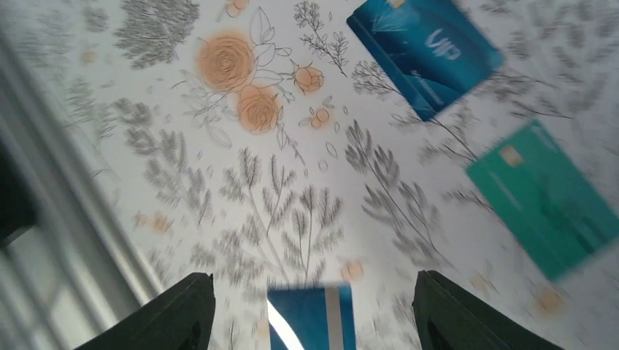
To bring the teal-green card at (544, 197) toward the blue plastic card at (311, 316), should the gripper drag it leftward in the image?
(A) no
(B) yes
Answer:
B
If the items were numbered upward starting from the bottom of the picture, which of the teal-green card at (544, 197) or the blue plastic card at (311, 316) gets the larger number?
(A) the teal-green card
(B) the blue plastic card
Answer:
A
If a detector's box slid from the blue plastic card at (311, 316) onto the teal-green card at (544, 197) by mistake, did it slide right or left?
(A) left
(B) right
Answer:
B
